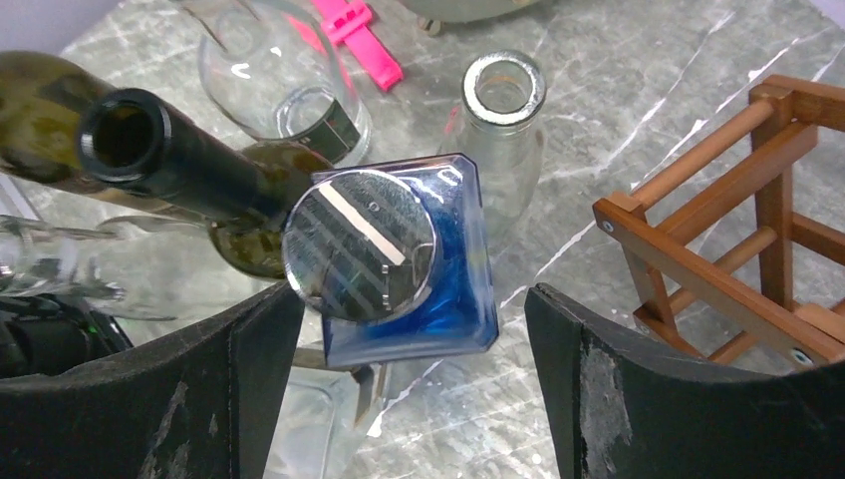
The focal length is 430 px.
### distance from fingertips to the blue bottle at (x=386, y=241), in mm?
61 mm

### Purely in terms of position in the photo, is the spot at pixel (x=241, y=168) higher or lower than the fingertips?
Higher

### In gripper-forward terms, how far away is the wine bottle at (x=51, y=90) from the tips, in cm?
12.6 cm

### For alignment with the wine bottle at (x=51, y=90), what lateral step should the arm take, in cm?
Left by 19.9 cm

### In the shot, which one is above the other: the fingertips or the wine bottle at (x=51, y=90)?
The wine bottle at (x=51, y=90)

